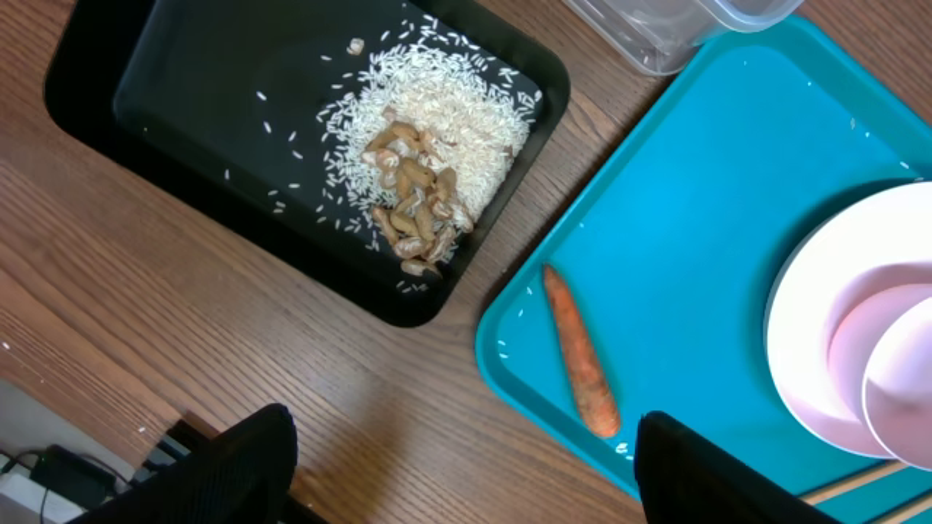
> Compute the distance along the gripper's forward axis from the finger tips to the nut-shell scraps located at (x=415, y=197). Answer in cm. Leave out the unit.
22.2
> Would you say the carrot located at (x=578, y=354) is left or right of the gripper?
right
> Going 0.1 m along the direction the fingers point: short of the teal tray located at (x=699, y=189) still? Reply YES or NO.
YES
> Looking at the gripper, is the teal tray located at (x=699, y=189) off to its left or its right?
right
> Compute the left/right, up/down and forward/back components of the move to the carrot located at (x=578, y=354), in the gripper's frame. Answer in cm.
right 7.4, then down 12.0, then forward 18.4
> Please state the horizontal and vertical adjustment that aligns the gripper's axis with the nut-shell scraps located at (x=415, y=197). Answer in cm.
left 3.3, then down 2.4
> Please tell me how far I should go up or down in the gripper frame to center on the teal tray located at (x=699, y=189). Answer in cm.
down 2.2
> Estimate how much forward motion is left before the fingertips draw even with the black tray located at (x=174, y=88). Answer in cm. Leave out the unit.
25.8
